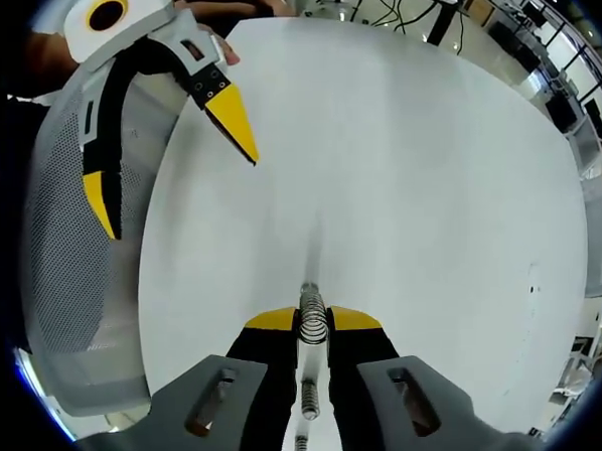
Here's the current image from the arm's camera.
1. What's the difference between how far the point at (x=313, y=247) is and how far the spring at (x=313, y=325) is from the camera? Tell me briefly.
10.1 centimeters.
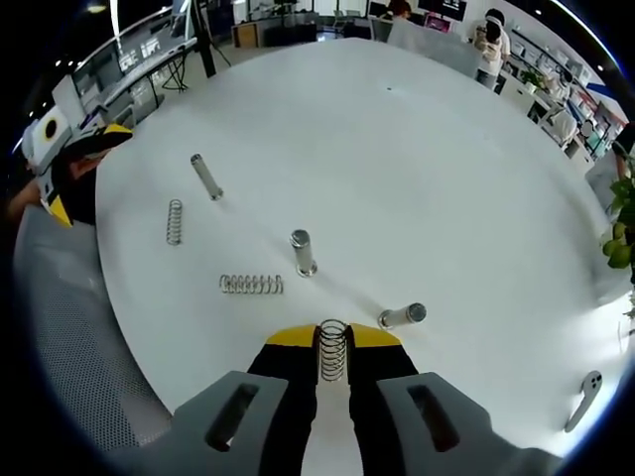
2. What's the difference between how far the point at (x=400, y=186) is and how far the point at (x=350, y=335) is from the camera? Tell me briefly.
12.1 centimeters.
